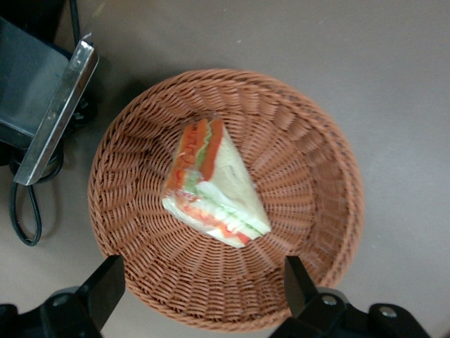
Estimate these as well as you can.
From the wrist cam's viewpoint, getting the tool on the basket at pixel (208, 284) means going down.
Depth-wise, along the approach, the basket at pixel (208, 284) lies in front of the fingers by 0.170 m.
